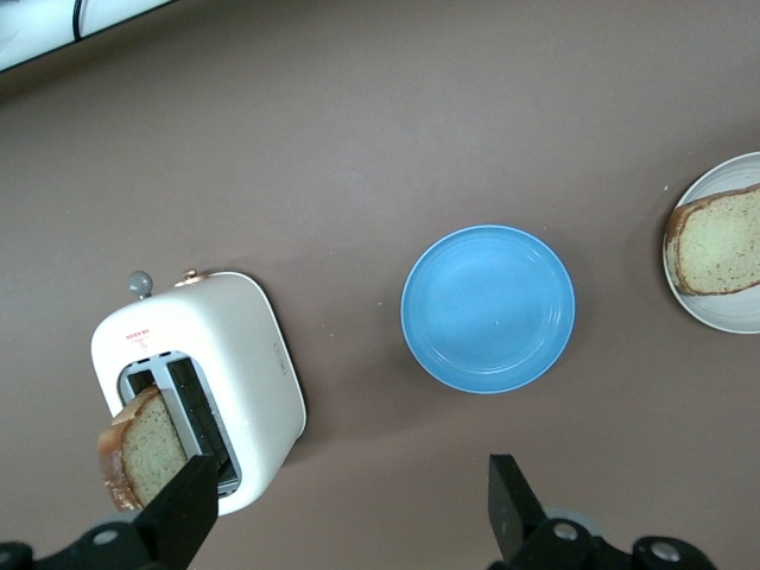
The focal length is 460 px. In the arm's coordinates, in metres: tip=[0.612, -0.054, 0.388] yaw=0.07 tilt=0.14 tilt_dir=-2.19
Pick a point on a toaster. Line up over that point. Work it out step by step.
Toaster: pixel (204, 339)
Spot straight below the gripper: (404, 277)
Offset right in the picture ≈ -0.175 m
Offset up in the picture ≈ -0.029 m
Picture right, in the arm's axes = (cos(yaw), sin(yaw)) = (cos(0.07), sin(0.07)) = (0.998, 0.070)
Picture up, in the arm's axes = (-sin(yaw), cos(yaw)) = (-0.070, 0.998)
Move = offset right × picture right + offset up × picture up = -0.175 × (0.998, 0.070) + (-0.029) × (-0.070, 0.998) = (-0.173, -0.041) m
New position = tip + move = (0.612, -0.054) + (-0.173, -0.041) = (0.439, -0.095) m
Length of the move = √((-0.173)² + (-0.041)²) = 0.178 m
Already lined up (within 0.02 m)? 0.178 ≥ 0.02, so no
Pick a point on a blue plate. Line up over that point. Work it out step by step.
Blue plate: pixel (487, 299)
Spot straight below the gripper: (404, 277)
Offset right in the picture ≈ 0.098 m
Offset up in the picture ≈ -0.027 m
Picture right, in the arm's axes = (cos(yaw), sin(yaw)) = (cos(0.07), sin(0.07)) = (0.998, 0.070)
Picture up, in the arm's axes = (-sin(yaw), cos(yaw)) = (-0.070, 0.998)
Move = offset right × picture right + offset up × picture up = 0.098 × (0.998, 0.070) + (-0.027) × (-0.070, 0.998) = (0.100, -0.020) m
New position = tip + move = (0.612, -0.054) + (0.100, -0.020) = (0.712, -0.074) m
Length of the move = √(0.100² + (-0.020)²) = 0.102 m
Already lined up (within 0.02 m)? 0.102 ≥ 0.02, so no
